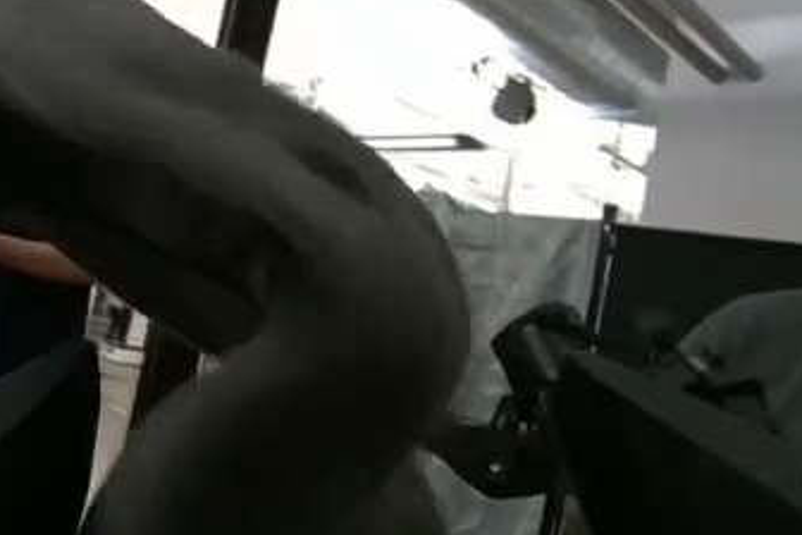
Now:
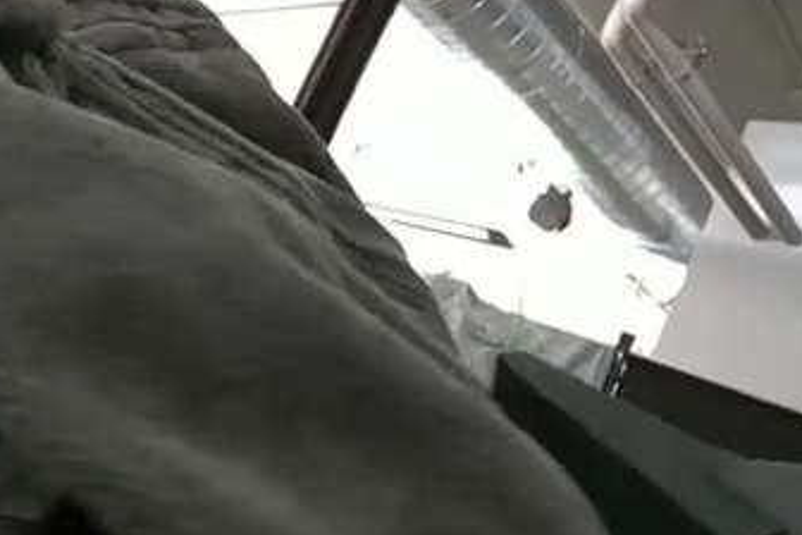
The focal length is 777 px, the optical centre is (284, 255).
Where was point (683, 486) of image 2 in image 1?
on the gripper
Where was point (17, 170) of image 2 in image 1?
moved
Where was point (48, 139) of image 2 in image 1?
moved
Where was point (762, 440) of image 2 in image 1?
[759, 277]
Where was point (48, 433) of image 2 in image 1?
on the gripper
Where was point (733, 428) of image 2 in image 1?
[730, 272]
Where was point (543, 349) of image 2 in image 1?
[531, 243]
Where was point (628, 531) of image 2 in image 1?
on the gripper
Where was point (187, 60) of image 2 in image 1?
moved
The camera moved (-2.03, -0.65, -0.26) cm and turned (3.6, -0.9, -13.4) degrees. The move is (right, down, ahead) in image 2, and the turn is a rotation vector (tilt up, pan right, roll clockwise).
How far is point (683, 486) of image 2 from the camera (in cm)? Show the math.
Same point in image 1: it moves with the camera, so can't triangulate
Depth by eye: about 6.9 cm
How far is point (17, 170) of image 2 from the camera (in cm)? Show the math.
Same point in image 1: it moved, so can't triangulate
Depth by eye: about 6.2 cm
